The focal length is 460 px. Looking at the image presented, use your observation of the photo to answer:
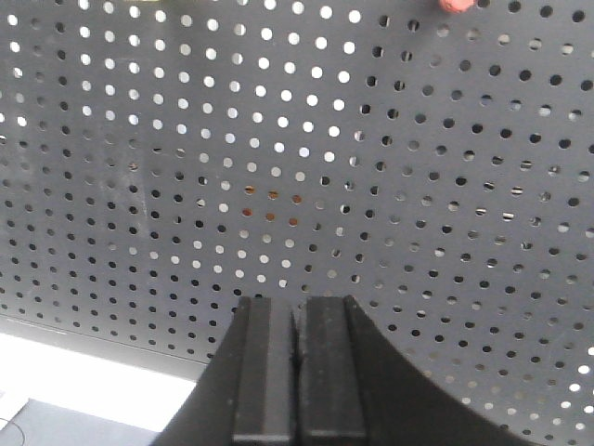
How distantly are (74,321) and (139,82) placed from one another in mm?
205

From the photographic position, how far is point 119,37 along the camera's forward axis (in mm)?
283

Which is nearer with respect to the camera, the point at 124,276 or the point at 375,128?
the point at 375,128

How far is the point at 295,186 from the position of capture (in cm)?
29.5

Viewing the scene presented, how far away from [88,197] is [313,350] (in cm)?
28.5

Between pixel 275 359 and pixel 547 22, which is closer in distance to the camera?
pixel 275 359

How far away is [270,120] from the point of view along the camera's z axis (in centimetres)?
28.4

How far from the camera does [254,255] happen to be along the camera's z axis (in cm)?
31.8

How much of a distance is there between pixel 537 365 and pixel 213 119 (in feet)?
0.887

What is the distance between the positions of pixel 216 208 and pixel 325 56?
121 millimetres

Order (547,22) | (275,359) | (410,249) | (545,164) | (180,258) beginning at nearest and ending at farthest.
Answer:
(275,359) → (547,22) → (545,164) → (410,249) → (180,258)

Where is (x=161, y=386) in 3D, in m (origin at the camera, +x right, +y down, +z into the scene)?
(-0.107, 0.143, 0.369)

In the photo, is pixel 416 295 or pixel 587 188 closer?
pixel 587 188

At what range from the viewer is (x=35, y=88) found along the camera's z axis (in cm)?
30.4

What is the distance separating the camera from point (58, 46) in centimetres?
29.2

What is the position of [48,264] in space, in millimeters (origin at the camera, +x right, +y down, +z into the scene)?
(-189, 43, 354)

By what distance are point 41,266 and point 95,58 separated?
169 millimetres

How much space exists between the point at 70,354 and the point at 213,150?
8.73 inches

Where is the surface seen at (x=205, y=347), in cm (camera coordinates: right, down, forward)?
(-7.0, 10.8, 35.6)

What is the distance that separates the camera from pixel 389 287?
30.9 centimetres

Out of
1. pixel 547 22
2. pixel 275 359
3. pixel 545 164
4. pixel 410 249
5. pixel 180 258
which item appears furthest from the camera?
pixel 180 258

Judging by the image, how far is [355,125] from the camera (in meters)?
0.276

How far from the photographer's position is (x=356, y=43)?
0.259m
